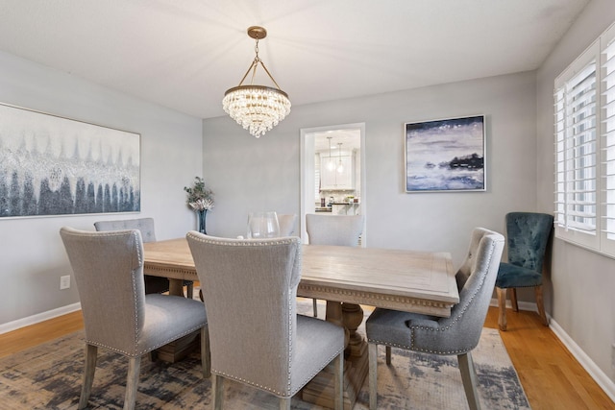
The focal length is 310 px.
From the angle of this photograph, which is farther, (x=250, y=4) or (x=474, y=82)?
(x=474, y=82)

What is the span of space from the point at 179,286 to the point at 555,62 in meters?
3.56

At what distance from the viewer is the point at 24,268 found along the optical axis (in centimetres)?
287

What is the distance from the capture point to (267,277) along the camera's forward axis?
1.12 metres

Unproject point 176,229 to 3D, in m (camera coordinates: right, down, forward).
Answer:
(-1.87, 0.36, 4.47)

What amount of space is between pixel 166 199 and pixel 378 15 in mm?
3441

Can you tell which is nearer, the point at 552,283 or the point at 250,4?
the point at 250,4

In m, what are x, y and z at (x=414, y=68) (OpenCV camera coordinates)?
(1.06, -1.34, 3.09)

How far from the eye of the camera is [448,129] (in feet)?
11.3

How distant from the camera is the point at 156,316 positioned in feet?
5.44

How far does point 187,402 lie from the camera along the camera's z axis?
5.55 ft

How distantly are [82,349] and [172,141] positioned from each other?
2860 mm

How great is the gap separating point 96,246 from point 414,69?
305cm

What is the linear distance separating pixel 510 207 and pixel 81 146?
14.7 ft

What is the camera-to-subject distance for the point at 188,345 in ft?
7.36

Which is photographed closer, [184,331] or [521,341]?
[184,331]

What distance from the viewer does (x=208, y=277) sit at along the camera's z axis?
4.11 feet

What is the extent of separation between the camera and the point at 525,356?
7.30ft

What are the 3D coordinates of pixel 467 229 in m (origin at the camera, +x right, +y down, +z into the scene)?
(1.75, 0.26, 3.43)

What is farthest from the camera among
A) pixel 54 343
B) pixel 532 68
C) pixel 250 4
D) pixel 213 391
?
pixel 532 68

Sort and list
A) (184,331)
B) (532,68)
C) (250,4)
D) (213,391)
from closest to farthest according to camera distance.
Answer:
(213,391) < (184,331) < (250,4) < (532,68)

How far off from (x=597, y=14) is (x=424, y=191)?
6.50 feet

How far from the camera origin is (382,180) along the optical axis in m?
3.79
